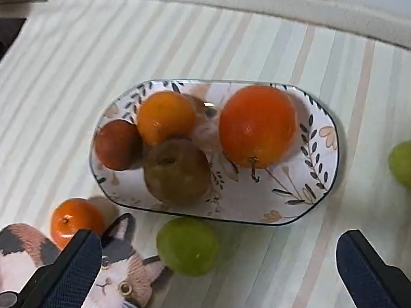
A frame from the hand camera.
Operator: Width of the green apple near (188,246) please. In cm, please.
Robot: 6.0 cm
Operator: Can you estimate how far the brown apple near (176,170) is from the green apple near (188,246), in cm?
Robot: 6.9 cm
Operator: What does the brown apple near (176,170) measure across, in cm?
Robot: 6.3 cm
